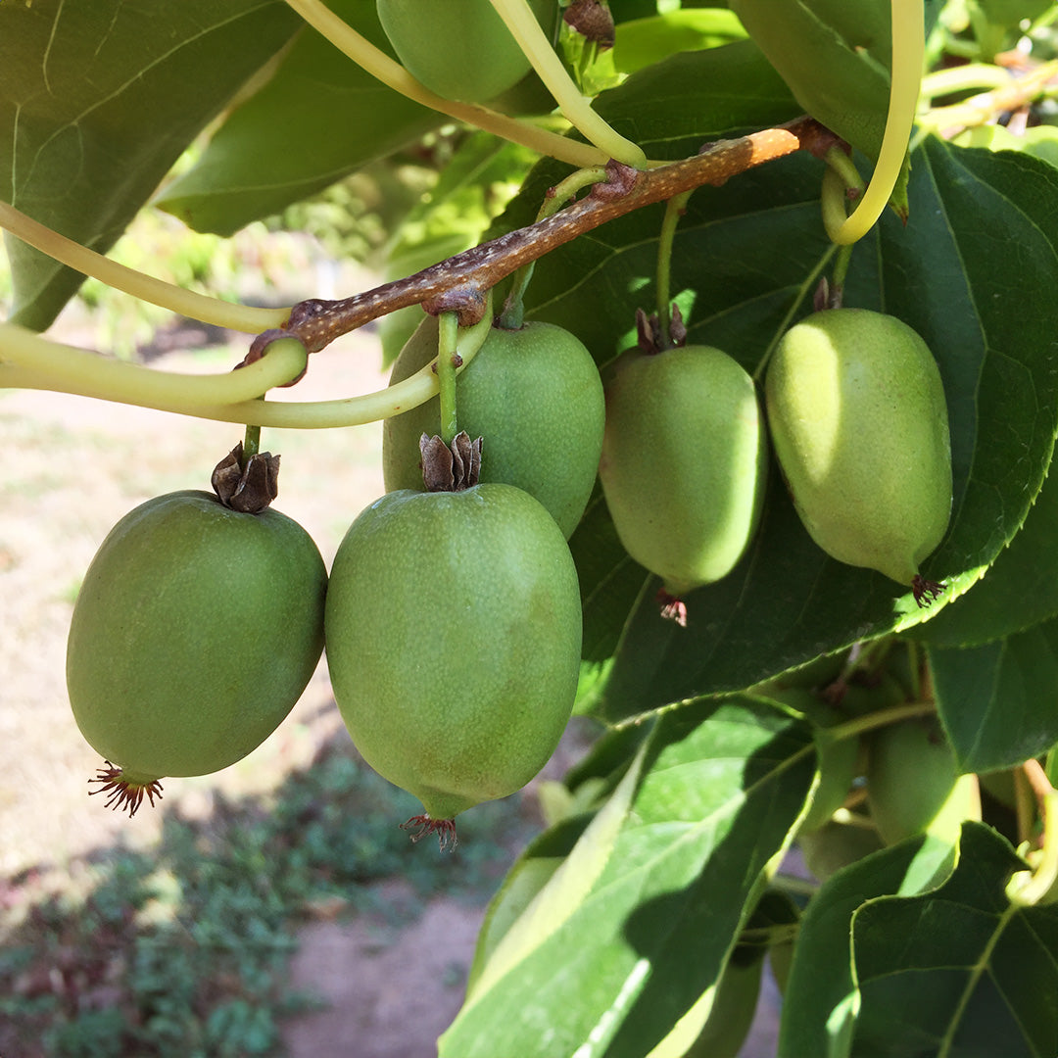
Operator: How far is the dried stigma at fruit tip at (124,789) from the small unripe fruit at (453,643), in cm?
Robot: Roughly 3.7 centimeters.
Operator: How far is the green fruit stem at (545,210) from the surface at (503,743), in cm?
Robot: Roughly 5.2 centimeters.
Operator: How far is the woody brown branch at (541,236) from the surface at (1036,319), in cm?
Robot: Roughly 5.9 centimeters.
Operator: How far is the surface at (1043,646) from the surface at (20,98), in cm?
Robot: Roughly 14.0 centimeters.
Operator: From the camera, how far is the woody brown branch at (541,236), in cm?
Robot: Roughly 16.0 centimeters.
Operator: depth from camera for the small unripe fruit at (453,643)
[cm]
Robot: The depth is 14.4 centimeters.
